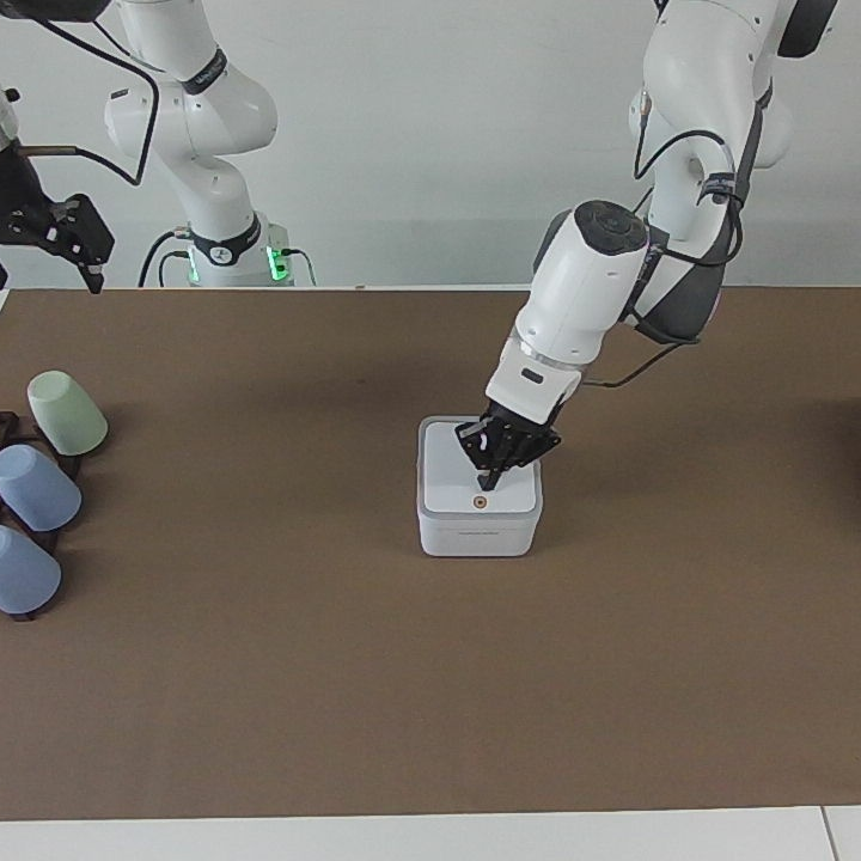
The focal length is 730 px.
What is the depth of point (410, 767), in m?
0.804
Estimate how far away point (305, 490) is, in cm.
100.6
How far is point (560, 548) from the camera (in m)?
0.964
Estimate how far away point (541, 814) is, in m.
0.780
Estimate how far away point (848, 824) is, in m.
0.785
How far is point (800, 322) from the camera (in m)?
1.208
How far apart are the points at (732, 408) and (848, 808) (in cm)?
53.9
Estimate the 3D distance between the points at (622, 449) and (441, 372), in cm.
29.8
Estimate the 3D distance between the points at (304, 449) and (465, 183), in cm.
103.8
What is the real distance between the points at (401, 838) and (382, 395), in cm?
59.0
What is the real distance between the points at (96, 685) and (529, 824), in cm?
51.2
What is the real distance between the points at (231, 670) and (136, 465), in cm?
33.6
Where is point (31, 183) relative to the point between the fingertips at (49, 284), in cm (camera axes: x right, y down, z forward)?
4.6, -6.1, -10.8
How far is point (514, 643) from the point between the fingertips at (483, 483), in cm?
19.8
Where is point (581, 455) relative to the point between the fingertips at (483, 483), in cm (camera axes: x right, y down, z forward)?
14.6, -2.9, 17.2
